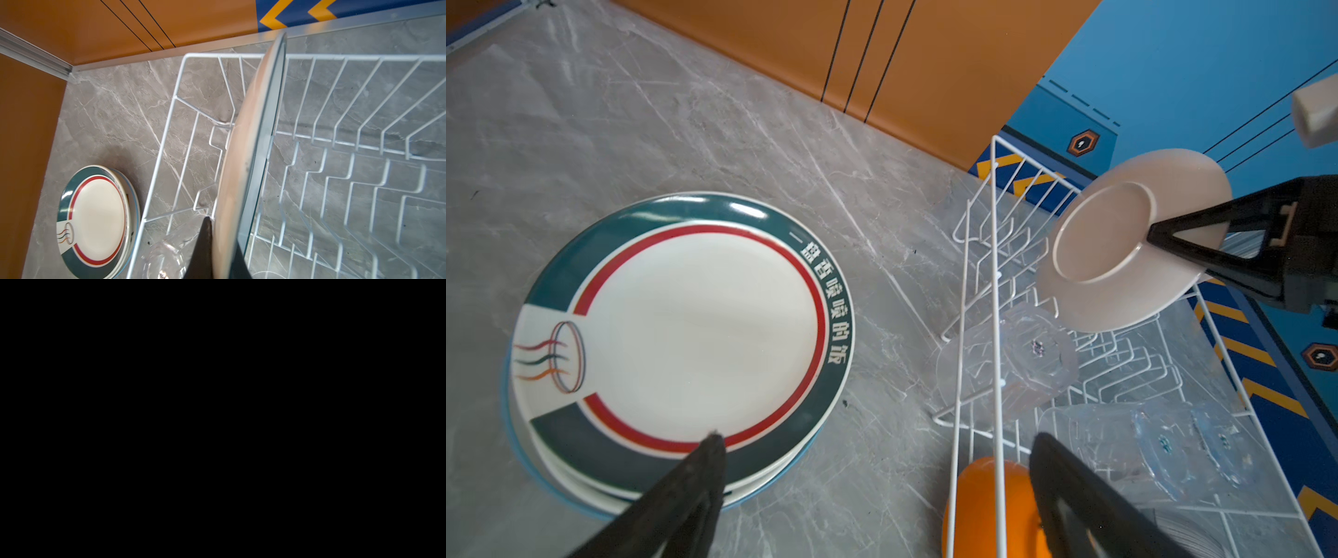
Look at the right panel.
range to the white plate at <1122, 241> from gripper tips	293 millimetres
